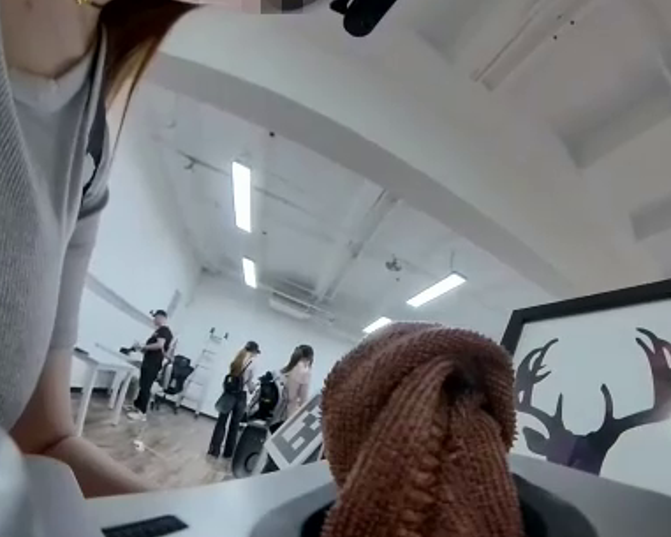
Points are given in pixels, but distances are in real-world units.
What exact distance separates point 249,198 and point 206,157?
1.127 m

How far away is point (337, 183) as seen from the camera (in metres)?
3.410

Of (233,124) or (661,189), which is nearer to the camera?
(661,189)

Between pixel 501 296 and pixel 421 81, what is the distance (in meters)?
3.802

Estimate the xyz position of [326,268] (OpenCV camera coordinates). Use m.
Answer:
(-0.170, -0.002, 5.230)

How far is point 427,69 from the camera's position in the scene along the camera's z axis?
62.32 inches

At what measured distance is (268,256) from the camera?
5607 millimetres

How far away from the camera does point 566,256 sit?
137.2 cm

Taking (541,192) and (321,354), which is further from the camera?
(321,354)

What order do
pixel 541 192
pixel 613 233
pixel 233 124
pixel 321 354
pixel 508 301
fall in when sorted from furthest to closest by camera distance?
1. pixel 321 354
2. pixel 508 301
3. pixel 233 124
4. pixel 613 233
5. pixel 541 192

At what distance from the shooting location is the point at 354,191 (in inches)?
133.51

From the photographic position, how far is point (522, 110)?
180.7 centimetres

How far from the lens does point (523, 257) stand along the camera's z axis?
4.431 feet

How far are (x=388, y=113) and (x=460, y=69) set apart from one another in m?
1.049

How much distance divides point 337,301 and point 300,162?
372.2 centimetres

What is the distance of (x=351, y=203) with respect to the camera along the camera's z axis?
11.742 feet

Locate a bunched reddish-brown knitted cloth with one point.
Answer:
[425,456]

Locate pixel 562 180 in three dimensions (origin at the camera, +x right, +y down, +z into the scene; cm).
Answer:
(180.5, -84.0, 168.4)
